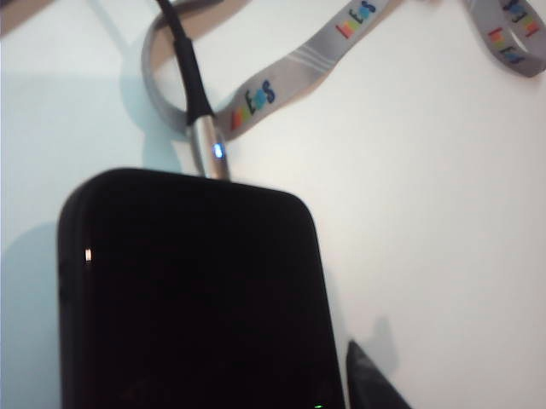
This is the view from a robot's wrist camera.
**Are the camera and the spot at pixel (346, 336) separated by more than 0.2 metres? Format: JSON**
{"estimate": false}

**depth of the spot at pixel (322, 196)
Answer in m. Format: JSON**
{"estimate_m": 0.146}

**Does the spot at pixel (397, 378) lie beyond 0.3 metres of the camera? Format: JSON**
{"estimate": false}

**What is the depth value of the spot at pixel (467, 377) in m? Format: JSON**
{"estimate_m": 0.158}

**depth from camera for the spot at pixel (155, 108)
Answer in m. Format: JSON**
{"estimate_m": 0.124}

